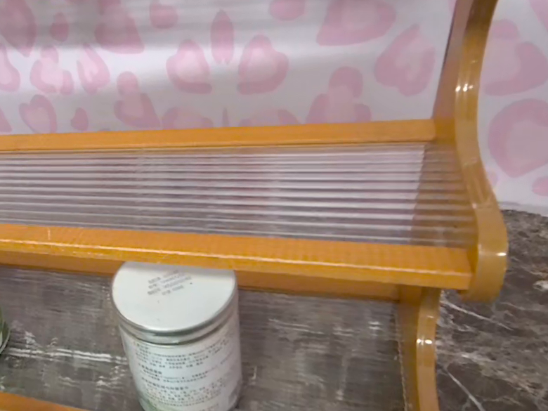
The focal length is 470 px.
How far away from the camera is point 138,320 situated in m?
0.286

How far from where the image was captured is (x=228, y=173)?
0.346m

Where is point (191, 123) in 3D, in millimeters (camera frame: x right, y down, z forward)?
(-111, -102, 638)

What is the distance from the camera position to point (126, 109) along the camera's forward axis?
2.109 ft

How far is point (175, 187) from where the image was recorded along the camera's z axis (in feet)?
1.100

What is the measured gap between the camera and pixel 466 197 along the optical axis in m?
0.283

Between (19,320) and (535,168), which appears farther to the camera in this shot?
(535,168)

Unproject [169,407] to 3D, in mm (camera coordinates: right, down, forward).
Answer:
(-72, 134, 321)

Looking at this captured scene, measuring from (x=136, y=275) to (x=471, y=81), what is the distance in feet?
0.724

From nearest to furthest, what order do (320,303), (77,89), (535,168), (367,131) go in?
(367,131)
(320,303)
(535,168)
(77,89)

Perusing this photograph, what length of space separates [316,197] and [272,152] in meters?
0.060

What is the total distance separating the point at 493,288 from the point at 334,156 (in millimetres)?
136

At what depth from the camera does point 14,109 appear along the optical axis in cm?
67.9

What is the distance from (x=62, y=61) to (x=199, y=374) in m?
0.495

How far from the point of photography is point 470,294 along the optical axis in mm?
264

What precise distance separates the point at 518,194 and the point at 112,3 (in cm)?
49.3

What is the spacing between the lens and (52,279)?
1.563ft

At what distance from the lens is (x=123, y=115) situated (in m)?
0.649

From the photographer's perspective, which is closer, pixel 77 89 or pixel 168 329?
pixel 168 329

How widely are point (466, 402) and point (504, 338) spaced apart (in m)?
0.073

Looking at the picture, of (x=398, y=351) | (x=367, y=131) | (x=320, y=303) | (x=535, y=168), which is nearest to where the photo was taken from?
(x=367, y=131)

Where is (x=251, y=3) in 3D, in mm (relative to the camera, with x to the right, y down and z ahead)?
(-31, -204, 557)

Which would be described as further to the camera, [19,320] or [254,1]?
[254,1]
